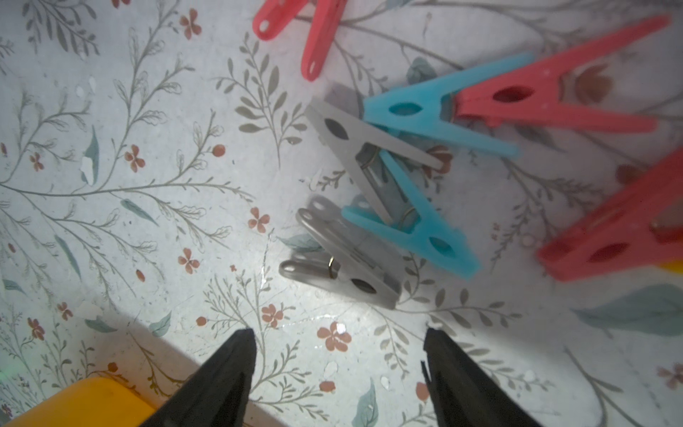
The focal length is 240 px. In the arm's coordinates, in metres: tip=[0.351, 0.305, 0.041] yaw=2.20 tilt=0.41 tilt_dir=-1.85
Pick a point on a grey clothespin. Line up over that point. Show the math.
Grey clothespin: pixel (343, 273)
Spot straight below the gripper: (352, 311)
Offset right in the image ≈ -0.002 m
Offset up in the image ≈ 0.023 m
Image right, in the arm's axes = (cos(yaw), sin(yaw)) = (cos(2.20), sin(2.20)) = (-0.589, 0.808)
Image up, in the arm's axes = (-sin(yaw), cos(yaw)) = (-0.808, -0.589)
Move = offset right · image right + offset up · image up = -0.002 · (-0.589, 0.808) + 0.023 · (-0.808, -0.589) = (-0.017, -0.015) m
Goal = tip + move = (0.351, 0.305) + (-0.017, -0.015) = (0.334, 0.290) m
Distance to move = √((-0.017)² + (-0.015)²) = 0.023 m
Lined up already (within 0.02 m)? 0.023 ≥ 0.02, so no
